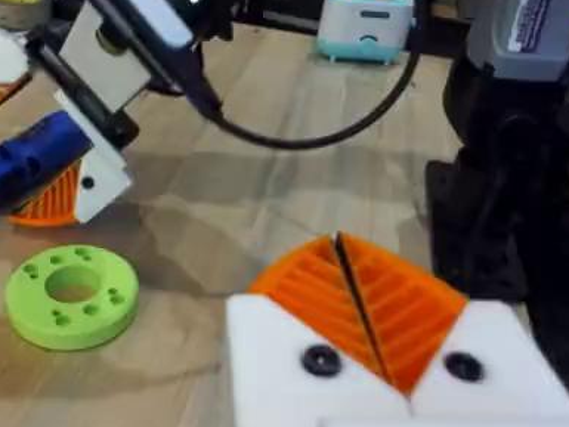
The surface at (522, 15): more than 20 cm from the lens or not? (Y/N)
Y.
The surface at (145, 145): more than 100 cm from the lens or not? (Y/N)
N.
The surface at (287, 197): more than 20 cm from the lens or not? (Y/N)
Y.
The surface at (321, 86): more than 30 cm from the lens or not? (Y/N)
Y.
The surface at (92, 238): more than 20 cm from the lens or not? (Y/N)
Y.
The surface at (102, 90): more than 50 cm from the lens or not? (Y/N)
N.
